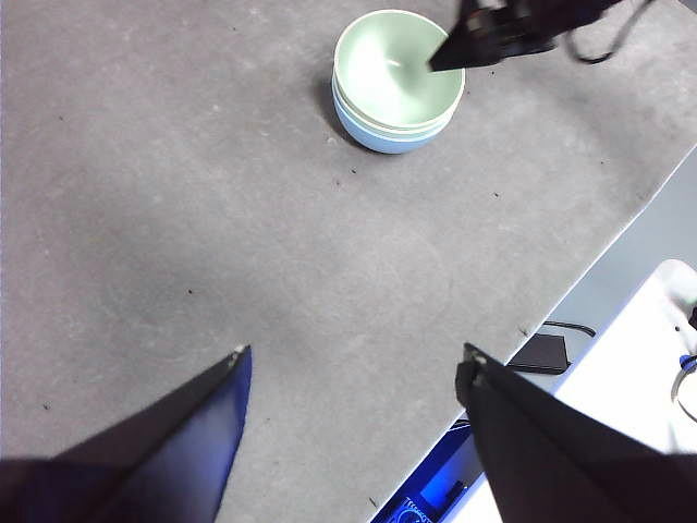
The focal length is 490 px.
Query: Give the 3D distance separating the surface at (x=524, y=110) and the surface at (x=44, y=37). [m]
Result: Around 0.580 m
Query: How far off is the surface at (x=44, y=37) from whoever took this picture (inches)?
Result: Around 22.1 in
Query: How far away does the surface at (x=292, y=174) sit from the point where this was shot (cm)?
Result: Around 54.2 cm
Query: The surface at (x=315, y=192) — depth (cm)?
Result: Around 53.7 cm
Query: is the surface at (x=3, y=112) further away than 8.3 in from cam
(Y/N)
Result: Y
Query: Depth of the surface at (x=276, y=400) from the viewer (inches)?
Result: Around 17.3 in
